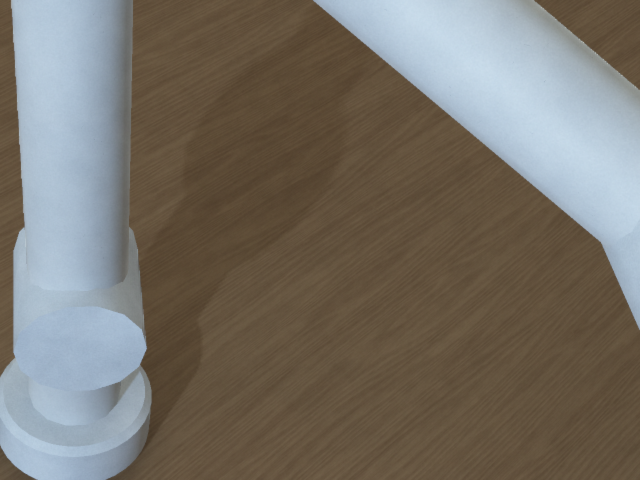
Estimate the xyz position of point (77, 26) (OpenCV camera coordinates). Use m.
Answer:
(-0.100, -0.088, 0.536)

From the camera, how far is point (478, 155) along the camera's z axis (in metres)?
1.002

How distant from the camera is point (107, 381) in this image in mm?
681

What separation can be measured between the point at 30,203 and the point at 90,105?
0.245ft

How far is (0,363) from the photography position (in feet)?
2.583

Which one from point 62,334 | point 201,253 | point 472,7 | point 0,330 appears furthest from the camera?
point 201,253

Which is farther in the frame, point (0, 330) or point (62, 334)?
point (0, 330)

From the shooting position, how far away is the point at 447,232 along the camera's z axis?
93.3cm

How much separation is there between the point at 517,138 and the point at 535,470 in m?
0.379

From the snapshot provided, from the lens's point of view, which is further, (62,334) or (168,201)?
(168,201)

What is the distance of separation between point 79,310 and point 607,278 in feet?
1.409

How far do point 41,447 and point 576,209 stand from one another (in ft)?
1.190

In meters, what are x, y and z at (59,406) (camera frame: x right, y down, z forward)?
(-0.142, 0.090, 0.709)

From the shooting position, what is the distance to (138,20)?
1.060m

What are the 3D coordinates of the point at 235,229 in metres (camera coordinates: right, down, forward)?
(-0.058, -0.007, 0.902)

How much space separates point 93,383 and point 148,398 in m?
0.068

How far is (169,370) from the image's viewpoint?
0.803 m

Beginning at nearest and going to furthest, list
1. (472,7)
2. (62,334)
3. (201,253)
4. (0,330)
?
(472,7) < (62,334) < (0,330) < (201,253)

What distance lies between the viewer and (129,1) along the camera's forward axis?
1.808 feet

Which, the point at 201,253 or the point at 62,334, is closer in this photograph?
the point at 62,334

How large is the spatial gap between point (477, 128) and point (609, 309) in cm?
46.5

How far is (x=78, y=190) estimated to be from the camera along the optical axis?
1.966 feet

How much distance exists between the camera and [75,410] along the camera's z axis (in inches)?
28.00
